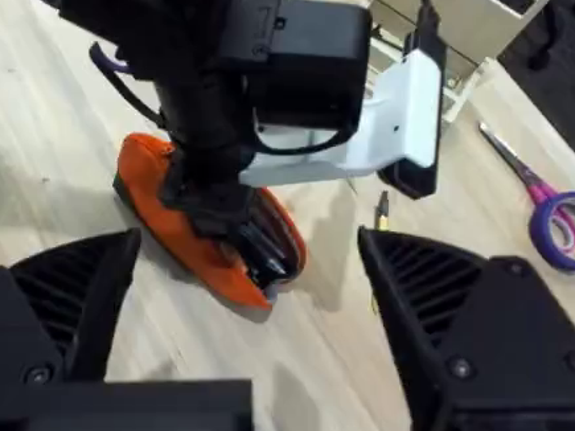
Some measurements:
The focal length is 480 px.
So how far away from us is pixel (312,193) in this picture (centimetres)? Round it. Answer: 59 centimetres
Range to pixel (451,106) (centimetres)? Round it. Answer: 64 centimetres
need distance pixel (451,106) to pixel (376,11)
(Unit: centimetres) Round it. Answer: 17 centimetres
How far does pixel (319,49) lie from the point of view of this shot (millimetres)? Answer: 251 millimetres
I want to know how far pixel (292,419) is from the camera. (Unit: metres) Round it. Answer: 0.49 metres
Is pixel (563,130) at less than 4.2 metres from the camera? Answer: yes
